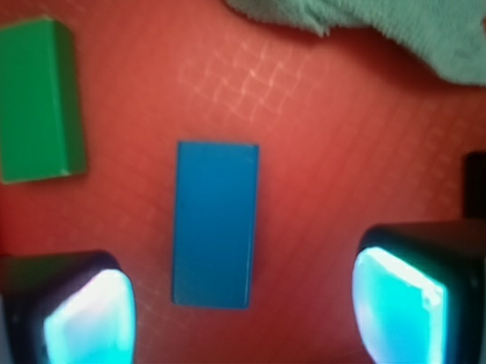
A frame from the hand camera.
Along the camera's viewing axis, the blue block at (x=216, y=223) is 10.8 cm out.
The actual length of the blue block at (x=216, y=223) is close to 6.1 cm.
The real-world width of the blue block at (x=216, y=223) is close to 2.9 cm.
